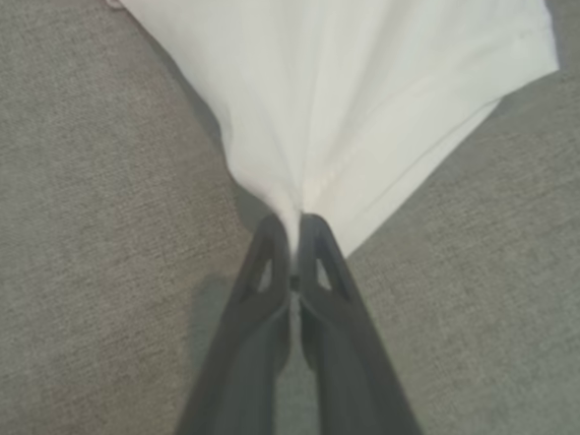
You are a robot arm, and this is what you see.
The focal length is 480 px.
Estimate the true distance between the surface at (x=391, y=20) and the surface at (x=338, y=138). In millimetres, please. Straight line: 41 millimetres.
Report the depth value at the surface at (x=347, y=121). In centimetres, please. Roughly 13.1 centimetres.
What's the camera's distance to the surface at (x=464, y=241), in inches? Roughly 6.1 inches from the viewpoint.
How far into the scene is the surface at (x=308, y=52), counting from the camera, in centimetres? Close to 13.3 centimetres.
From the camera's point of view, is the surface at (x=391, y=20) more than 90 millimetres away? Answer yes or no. Yes
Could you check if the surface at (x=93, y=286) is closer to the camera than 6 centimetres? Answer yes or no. No
